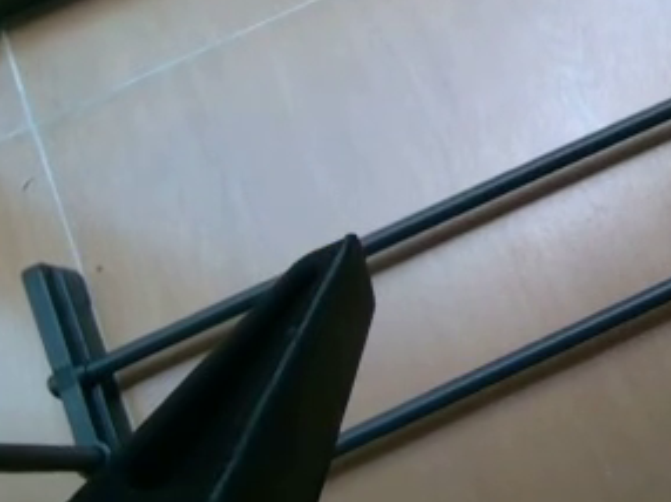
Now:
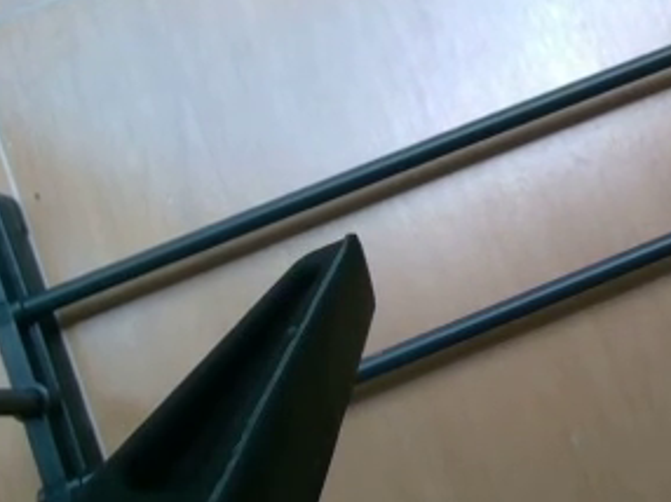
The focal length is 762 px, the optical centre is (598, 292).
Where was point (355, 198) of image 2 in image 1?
[389, 254]
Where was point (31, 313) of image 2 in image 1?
[94, 375]
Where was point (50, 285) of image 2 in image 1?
[110, 349]
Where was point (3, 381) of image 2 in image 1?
[67, 439]
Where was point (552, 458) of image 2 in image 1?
[585, 493]
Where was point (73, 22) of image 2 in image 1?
[131, 109]
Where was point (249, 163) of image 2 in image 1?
[291, 227]
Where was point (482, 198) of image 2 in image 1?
[507, 247]
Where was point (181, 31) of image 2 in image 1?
[227, 111]
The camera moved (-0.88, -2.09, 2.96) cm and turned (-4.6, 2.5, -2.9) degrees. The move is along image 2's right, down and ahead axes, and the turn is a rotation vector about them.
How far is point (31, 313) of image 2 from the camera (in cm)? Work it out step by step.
In image 1: (94, 375)
Lens distortion: too large to triangulate
Depth ≈ 65.0 cm
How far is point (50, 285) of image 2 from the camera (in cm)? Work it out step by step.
In image 1: (110, 349)
Lens distortion: too large to triangulate
Depth ≈ 67.9 cm
